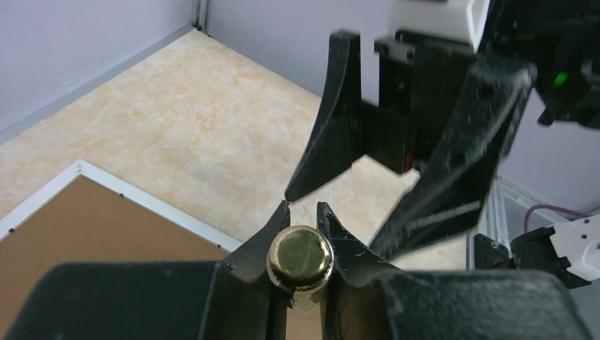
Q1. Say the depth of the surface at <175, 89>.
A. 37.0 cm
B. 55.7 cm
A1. B. 55.7 cm

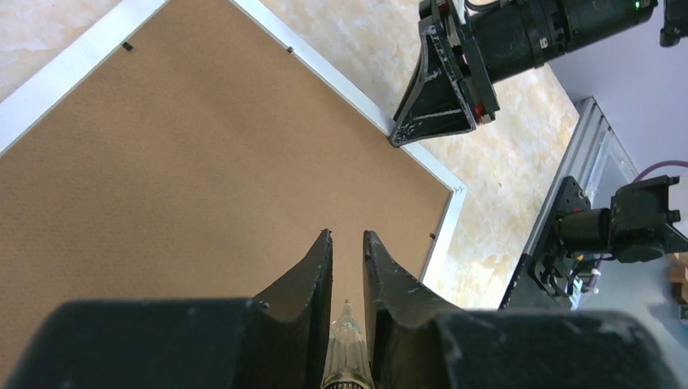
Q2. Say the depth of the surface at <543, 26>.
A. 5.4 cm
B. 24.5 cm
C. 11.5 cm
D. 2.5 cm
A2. B. 24.5 cm

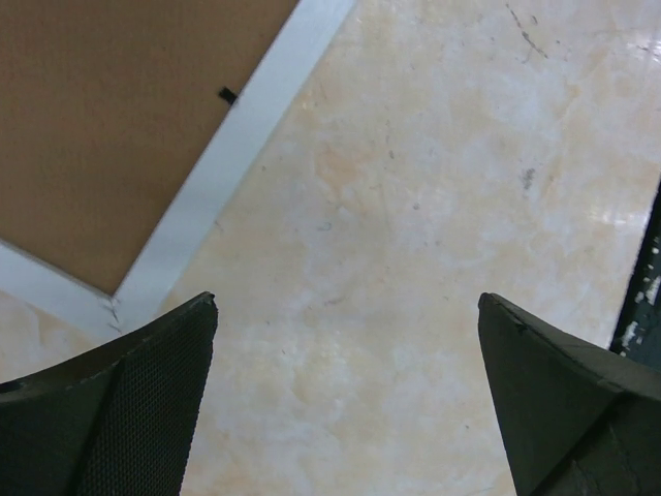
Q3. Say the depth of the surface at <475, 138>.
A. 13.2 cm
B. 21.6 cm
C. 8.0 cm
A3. B. 21.6 cm

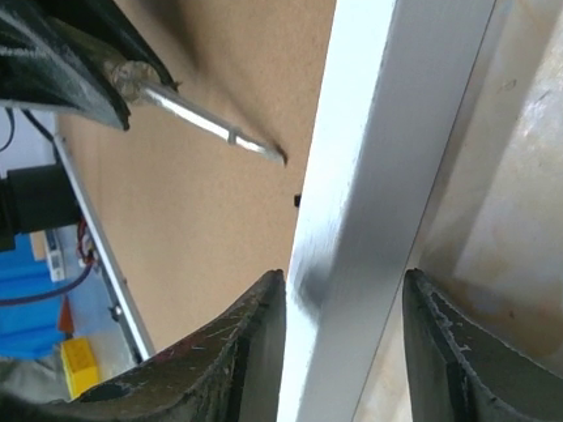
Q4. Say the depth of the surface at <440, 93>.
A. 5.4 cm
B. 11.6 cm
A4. B. 11.6 cm

